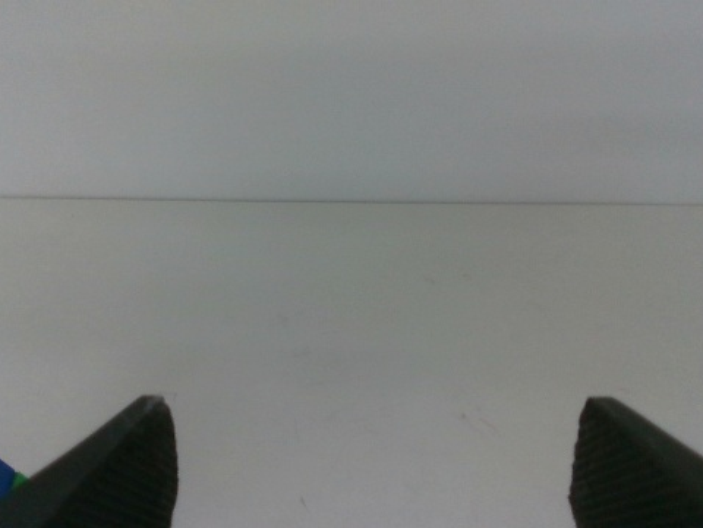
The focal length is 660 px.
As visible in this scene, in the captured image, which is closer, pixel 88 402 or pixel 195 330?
pixel 88 402

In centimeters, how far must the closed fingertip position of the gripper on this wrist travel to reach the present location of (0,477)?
32.7

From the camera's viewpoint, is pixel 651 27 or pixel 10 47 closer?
pixel 651 27

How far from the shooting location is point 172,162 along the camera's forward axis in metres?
0.66

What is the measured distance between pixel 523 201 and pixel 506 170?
0.142 feet

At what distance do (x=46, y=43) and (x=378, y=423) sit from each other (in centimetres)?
42.4

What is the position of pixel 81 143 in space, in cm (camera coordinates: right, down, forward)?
(-26.9, -12.0, 65.8)

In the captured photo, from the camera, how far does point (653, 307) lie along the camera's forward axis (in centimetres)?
54.6

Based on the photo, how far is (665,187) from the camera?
60.2 cm

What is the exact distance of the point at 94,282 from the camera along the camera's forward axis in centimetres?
61.9

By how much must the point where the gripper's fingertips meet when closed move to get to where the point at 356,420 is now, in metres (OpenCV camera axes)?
(-0.001, 0.088, 0.390)

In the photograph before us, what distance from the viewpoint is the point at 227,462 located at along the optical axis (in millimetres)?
499

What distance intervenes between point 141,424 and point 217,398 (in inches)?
17.71

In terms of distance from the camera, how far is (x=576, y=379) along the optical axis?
51.1 centimetres

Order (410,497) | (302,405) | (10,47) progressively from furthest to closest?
(10,47)
(302,405)
(410,497)

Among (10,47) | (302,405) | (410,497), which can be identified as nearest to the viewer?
(410,497)

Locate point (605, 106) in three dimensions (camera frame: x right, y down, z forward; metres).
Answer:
(0.206, -0.128, 0.543)

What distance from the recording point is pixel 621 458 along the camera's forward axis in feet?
0.33

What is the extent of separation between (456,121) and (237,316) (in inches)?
10.07

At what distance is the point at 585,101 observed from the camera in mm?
543

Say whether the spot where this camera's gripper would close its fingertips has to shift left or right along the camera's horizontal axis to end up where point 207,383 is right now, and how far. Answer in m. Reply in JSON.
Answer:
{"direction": "left", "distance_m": 0.124}

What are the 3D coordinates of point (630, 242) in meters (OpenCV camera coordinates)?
(0.246, -0.019, 0.591)

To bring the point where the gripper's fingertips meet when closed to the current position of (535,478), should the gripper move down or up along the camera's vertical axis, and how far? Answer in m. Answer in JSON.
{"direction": "down", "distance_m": 0.118}

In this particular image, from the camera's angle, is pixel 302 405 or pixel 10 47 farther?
pixel 10 47

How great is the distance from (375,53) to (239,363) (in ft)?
0.91

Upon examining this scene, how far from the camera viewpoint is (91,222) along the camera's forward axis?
0.67 meters

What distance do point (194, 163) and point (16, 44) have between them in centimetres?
18.2
